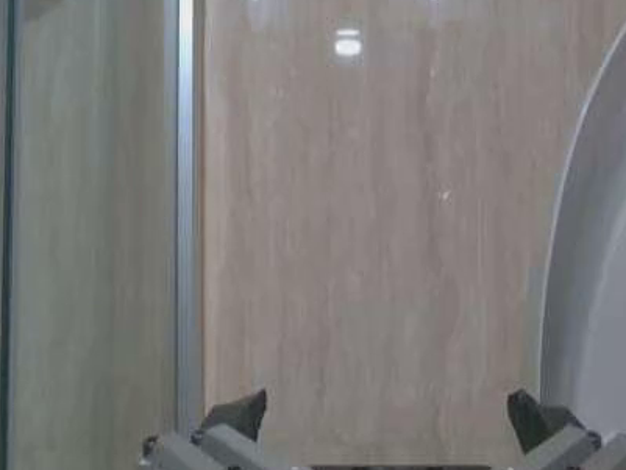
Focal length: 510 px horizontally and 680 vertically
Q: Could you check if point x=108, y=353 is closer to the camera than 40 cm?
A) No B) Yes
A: A
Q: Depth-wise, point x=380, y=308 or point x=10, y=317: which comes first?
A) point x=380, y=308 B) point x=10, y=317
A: B
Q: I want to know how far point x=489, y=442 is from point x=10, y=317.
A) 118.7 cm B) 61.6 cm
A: B
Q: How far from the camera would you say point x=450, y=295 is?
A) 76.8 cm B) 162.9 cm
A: A
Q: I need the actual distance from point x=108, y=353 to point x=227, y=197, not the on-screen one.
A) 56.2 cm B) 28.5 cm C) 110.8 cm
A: B
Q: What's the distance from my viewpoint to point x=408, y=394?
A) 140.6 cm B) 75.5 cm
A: B
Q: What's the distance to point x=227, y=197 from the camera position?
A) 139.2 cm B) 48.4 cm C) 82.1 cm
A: C
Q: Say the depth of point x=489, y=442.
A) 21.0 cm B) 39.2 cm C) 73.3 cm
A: C
